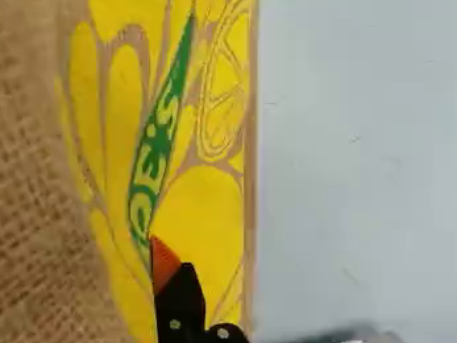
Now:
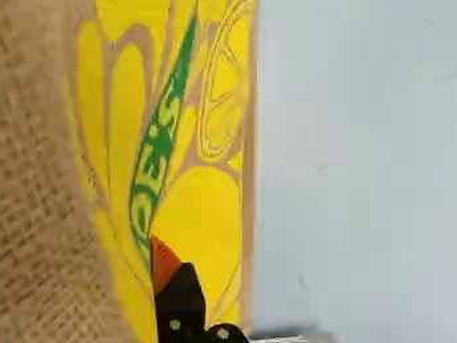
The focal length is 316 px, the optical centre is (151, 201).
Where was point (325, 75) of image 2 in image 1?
[344, 29]
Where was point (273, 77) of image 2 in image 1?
[279, 42]
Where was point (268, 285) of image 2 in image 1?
[310, 285]
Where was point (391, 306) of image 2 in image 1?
out of view
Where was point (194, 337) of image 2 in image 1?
on the gripper
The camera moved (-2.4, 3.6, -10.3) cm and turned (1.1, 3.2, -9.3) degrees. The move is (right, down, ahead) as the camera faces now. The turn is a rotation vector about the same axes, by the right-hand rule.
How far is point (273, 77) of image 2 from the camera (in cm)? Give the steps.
Same point in image 1: (279, 42)
Lens distortion: small
Without the rotation = (279, 42) rotated by (-1.1, -3.2, 9.3) degrees = (281, 74)
Parallax in x = 281 − 273 = 8 px, too small to triangulate
Estimated depth ≈ 70.3 cm
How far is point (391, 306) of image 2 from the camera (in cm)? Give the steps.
Same point in image 1: out of view, so can't triangulate
Estimated depth ≈ 78.7 cm
